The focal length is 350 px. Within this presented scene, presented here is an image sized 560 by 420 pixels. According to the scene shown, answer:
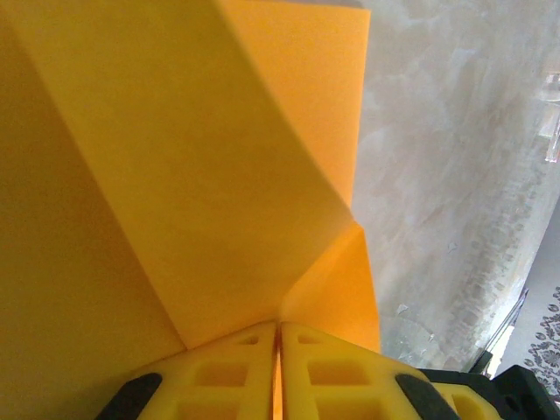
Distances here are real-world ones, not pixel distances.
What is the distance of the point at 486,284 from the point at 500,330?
0.274m

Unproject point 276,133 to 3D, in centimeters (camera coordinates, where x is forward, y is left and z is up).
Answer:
(6.8, 0.0, 1.6)

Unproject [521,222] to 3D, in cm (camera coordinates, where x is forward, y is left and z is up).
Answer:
(33.0, -24.0, -0.9)

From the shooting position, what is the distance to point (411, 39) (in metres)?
0.096

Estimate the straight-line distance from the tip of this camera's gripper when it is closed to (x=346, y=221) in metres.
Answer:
0.037

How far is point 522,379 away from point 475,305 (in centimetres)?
16.3

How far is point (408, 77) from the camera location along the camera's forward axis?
0.331ft

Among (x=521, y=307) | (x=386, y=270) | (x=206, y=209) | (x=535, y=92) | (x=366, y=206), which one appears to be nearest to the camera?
(x=206, y=209)

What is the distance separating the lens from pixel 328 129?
0.260 feet

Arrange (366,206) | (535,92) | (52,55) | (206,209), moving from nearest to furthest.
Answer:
(52,55), (206,209), (366,206), (535,92)

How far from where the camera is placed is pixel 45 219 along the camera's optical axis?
4.5 cm

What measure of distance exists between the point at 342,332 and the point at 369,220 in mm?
38

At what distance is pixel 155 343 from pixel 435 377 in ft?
0.442

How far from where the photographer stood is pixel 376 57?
0.088m

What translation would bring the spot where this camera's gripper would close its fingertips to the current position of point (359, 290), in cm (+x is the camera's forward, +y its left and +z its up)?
(2.2, -2.8, 0.8)

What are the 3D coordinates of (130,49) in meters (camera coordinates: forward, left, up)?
(0.046, 0.019, 0.022)

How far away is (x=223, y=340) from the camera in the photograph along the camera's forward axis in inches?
3.09

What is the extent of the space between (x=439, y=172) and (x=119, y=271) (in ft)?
0.427

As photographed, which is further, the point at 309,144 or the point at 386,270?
the point at 386,270

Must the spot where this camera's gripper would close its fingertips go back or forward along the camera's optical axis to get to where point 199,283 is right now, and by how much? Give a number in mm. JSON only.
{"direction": "back", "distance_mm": 27}

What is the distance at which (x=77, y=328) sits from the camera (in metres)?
0.053

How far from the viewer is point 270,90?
0.208 ft

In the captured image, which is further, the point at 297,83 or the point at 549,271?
the point at 549,271

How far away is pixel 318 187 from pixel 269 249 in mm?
19

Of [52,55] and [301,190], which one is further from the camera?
[301,190]

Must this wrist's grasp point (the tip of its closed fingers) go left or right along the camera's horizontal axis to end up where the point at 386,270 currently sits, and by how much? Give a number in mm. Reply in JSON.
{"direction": "right", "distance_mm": 43}

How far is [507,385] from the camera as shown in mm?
154
